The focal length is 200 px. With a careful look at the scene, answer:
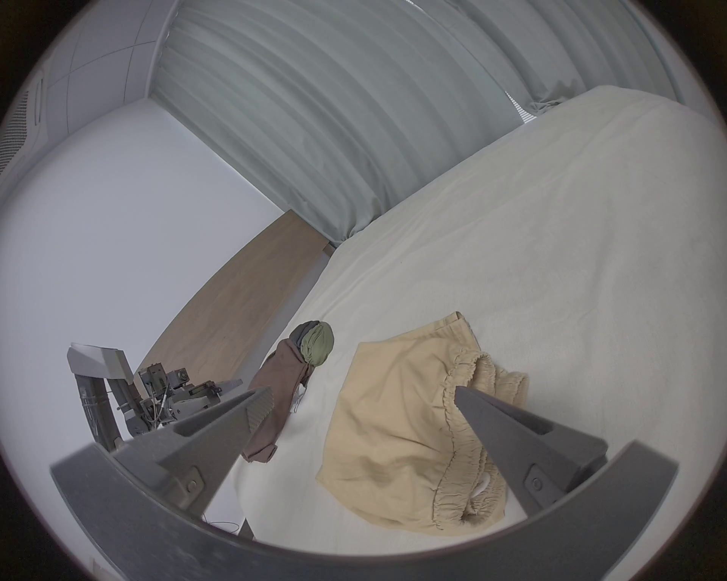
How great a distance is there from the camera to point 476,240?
1.167ft

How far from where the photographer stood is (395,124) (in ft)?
2.651

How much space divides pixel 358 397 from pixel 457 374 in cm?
18.1

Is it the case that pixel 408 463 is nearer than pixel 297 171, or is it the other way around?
pixel 408 463

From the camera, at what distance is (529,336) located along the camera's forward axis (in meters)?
0.174

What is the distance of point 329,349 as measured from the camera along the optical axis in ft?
1.651

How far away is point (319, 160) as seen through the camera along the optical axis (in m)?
1.067

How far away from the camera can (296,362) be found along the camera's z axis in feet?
1.719

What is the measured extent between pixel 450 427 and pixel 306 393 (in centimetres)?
39.5

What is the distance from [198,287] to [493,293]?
47.75 inches

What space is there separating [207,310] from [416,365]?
1031 millimetres

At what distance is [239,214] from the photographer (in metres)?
1.154

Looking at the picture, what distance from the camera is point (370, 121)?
82.8 centimetres

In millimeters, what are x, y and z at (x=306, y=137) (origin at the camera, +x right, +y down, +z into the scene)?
(-336, -926, 975)

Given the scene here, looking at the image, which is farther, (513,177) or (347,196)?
(347,196)

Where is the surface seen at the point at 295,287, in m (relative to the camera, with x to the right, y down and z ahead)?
(-0.413, -0.024, 1.183)

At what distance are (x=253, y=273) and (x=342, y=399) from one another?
995mm

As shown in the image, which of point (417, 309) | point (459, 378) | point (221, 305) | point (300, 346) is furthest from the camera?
point (221, 305)

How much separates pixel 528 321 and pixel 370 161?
3.836 feet

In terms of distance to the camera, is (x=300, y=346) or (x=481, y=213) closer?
(x=481, y=213)

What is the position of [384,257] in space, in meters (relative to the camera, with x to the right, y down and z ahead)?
(0.075, -0.116, 0.660)

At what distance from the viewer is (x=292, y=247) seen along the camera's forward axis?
1264 millimetres

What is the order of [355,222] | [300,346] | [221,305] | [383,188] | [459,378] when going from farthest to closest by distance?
[355,222]
[383,188]
[221,305]
[300,346]
[459,378]
